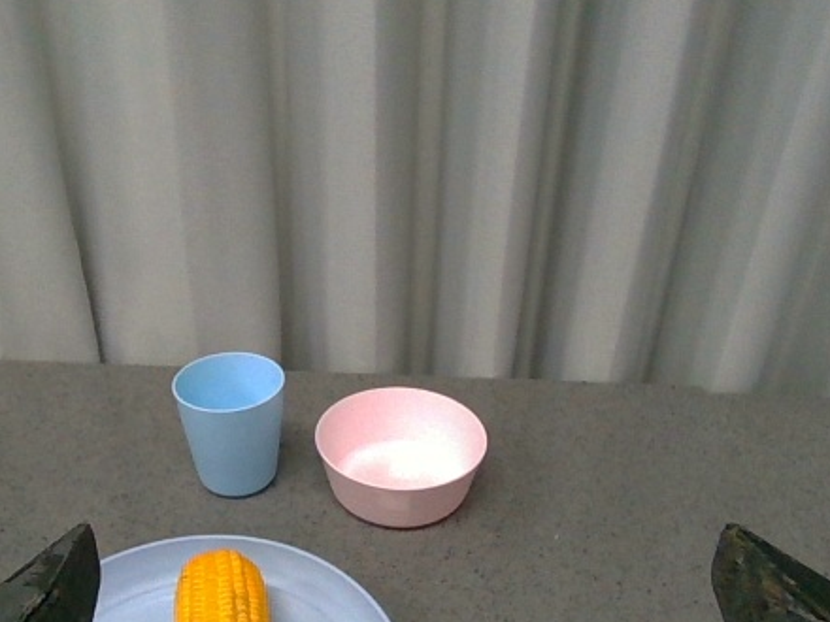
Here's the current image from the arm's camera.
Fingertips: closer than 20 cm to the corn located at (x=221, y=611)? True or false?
False
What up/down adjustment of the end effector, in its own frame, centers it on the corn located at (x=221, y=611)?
Down 22.2 cm
